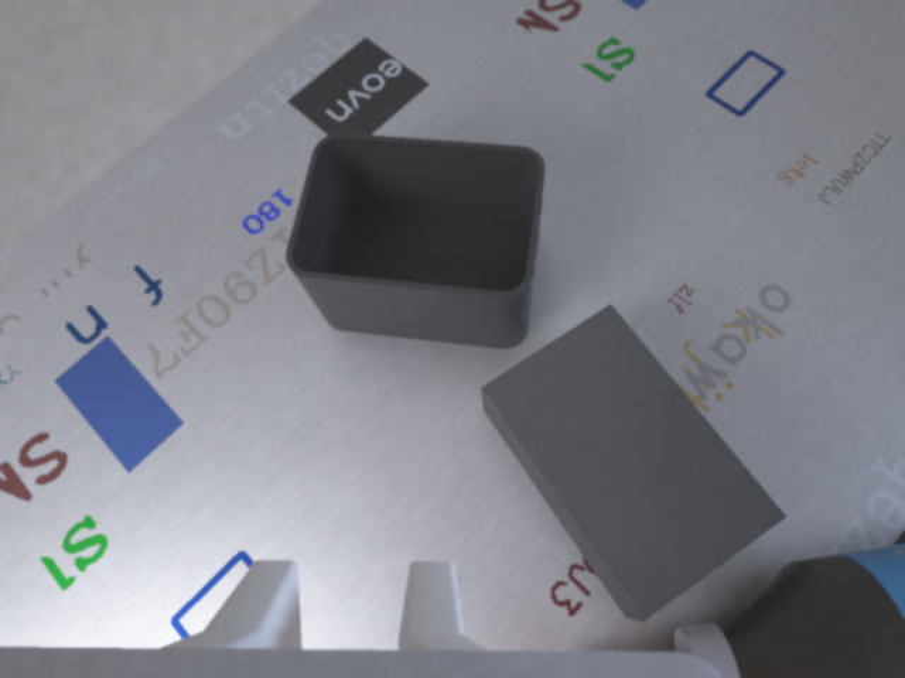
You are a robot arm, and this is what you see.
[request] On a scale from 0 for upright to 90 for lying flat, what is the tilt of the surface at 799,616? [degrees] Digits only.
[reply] 43
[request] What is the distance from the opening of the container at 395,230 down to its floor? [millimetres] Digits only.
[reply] 58
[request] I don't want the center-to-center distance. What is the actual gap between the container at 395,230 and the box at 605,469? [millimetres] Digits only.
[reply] 18
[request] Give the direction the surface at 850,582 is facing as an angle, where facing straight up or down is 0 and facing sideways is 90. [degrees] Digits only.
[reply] 47
